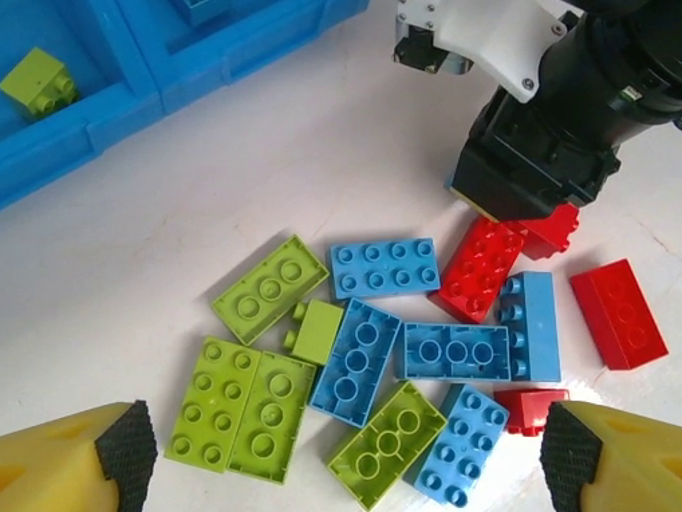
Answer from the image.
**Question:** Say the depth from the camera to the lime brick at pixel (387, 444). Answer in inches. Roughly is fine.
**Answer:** 11 in

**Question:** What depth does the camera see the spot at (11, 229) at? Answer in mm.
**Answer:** 293 mm

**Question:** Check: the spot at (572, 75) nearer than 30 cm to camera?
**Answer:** yep

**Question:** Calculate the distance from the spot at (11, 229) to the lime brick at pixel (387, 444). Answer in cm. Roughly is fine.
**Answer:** 24 cm

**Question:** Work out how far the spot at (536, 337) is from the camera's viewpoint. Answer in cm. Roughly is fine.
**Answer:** 31 cm

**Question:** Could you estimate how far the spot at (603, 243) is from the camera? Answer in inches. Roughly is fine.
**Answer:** 14 in

